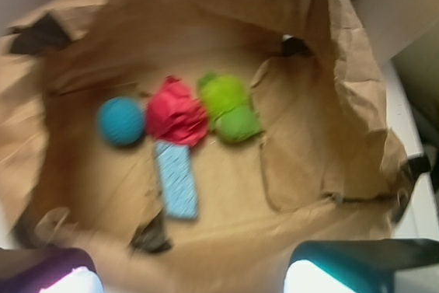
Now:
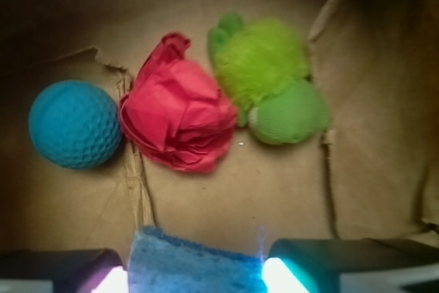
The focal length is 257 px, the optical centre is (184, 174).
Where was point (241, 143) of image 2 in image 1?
[213, 142]
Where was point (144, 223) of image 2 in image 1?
[151, 181]
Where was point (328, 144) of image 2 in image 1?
[262, 144]
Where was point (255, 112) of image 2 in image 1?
[218, 121]
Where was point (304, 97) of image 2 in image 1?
[243, 113]
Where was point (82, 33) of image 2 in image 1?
[129, 75]
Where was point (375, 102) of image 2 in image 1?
[294, 123]
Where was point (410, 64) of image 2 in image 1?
[315, 101]
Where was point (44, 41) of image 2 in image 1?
[108, 77]
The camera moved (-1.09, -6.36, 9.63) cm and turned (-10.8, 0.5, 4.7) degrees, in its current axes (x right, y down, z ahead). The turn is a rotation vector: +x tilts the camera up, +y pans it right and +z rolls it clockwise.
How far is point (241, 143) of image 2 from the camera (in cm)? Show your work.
Same point in image 1: (213, 142)
Lens distortion: small
With the camera's turn undone = (213, 142) rotated by (10.8, -0.5, -4.7) degrees = (207, 89)
Disparity in y = 89 - 143 = -54 px
Pixels from centre = 89 - 174 = -85 px
Depth = (focal length × move down - pixels from centre × move ahead) / disparity = (257 × (-6.36) - (-85) × 9.63) / (-54) = (-1634.52 - (-818.55)) / (-54) = -815.97 / (-54) = 15.1 cm
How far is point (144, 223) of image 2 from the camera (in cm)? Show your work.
Same point in image 1: (151, 181)
Lens distortion: small
With the camera's turn undone = (151, 181) rotated by (10.8, -0.5, -4.7) degrees = (147, 135)
Disparity in y = 135 - 223 = -88 px
Pixels from centre = 135 - 174 = -39 px
Depth = (focal length × move down - pixels from centre × move ahead) / disparity = (257 × (-6.36) - (-39) × 9.63) / (-88) = (-1634.52 - (-375.57)) / (-88) = -1258.95 / (-88) = 14.3 cm
